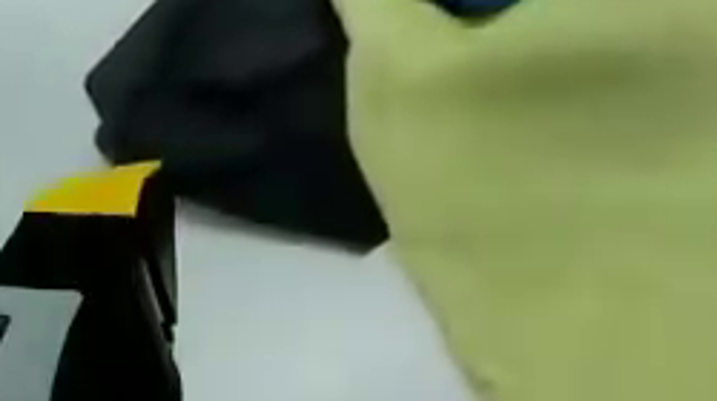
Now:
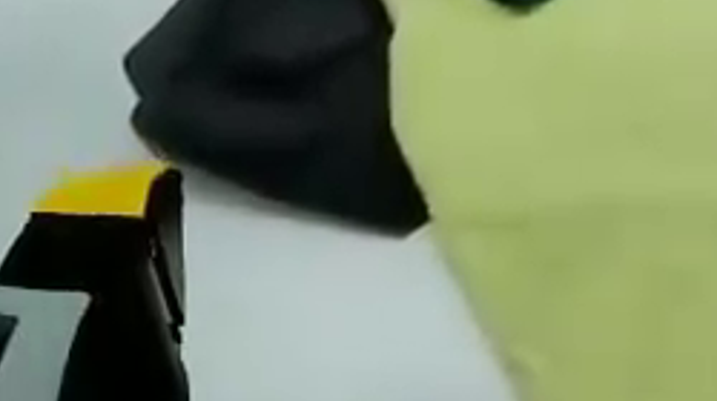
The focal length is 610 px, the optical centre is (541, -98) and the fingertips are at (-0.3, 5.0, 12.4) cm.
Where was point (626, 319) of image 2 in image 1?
[592, 332]
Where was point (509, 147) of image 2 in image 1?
[467, 161]
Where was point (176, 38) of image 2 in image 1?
[137, 58]
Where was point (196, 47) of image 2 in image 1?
[157, 66]
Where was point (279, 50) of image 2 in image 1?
[238, 67]
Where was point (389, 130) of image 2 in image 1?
[347, 146]
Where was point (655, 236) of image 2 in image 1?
[618, 248]
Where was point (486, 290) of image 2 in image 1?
[450, 306]
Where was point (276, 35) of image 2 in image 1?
[235, 53]
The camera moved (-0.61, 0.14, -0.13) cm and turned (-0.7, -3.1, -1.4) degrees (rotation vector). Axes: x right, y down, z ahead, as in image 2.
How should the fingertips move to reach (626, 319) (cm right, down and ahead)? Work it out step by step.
Same point in image 1: (592, 332)
Lens distortion: too large to triangulate
Depth ≈ 15.7 cm
Right of the camera ≈ 2.7 cm
Down from the camera ≈ 13.0 cm
From the fingertips = (right, down, depth) - fingertips = (2.7, 13.0, 15.7) - (-0.3, 5.0, 12.4) = (3.0, 8.0, 3.3) cm
If I closed now, would that point be between the fingertips? no
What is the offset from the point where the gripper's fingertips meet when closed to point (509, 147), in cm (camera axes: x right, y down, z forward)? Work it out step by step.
Same point in image 1: (467, 161)
Lens distortion: too large to triangulate
Depth ≈ 21.4 cm
Right of the camera ≈ -1.2 cm
Down from the camera ≈ 9.1 cm
From the fingertips = (right, down, depth) - fingertips = (-1.2, 9.1, 21.4) - (-0.3, 5.0, 12.4) = (-0.9, 4.1, 9.0) cm
If I closed now, would that point be between the fingertips? no
